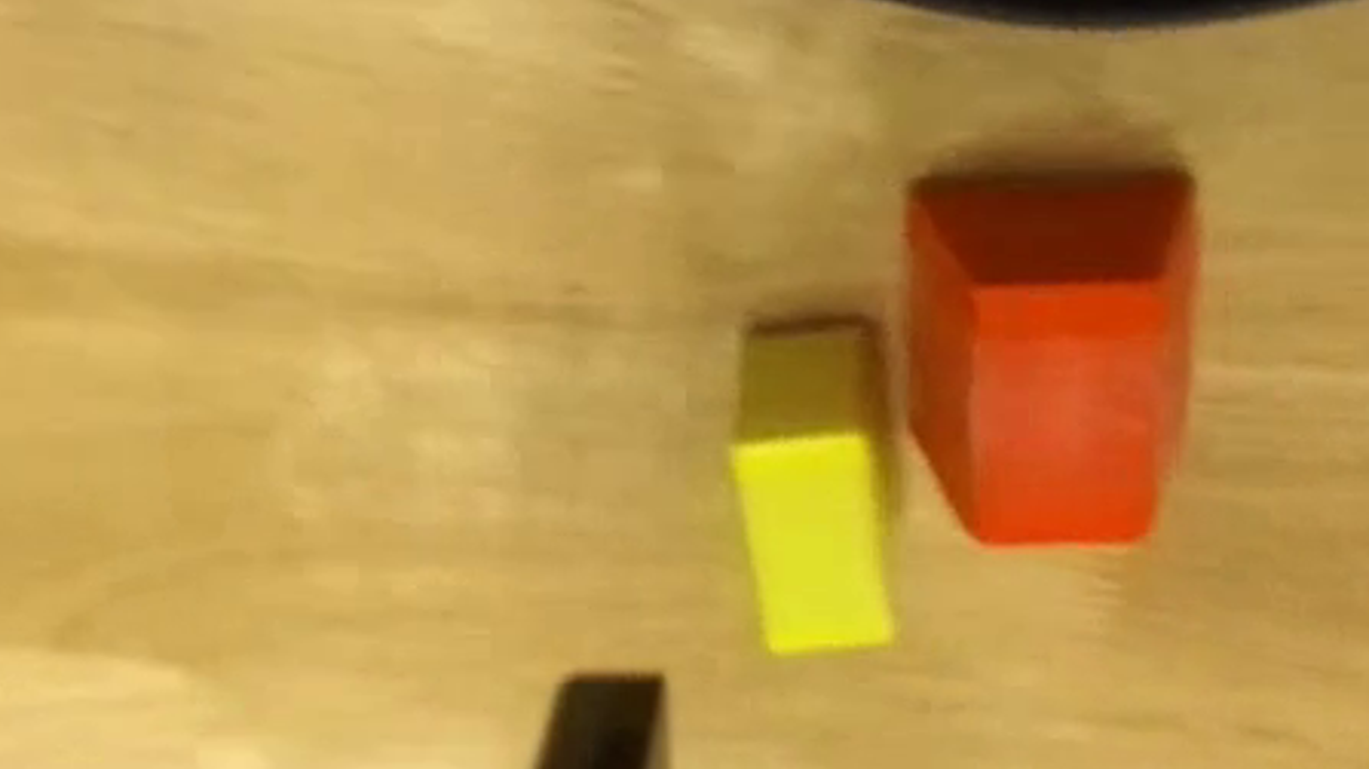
If a horizontal line sweeps up the photo from its bottom edge, which would it touch first, the small yellow block at (813, 503) or the red block at (1052, 359)?
(A) the small yellow block (B) the red block
A
To hold on to the red block at (1052, 359) with a single half-width crop, which side should I cut away, right or left?
(A) right (B) left
B
Someone named the side of the red block at (1052, 359) that the small yellow block at (813, 503) is on and got it right. Which side did they name, left or right?
(A) left (B) right
A
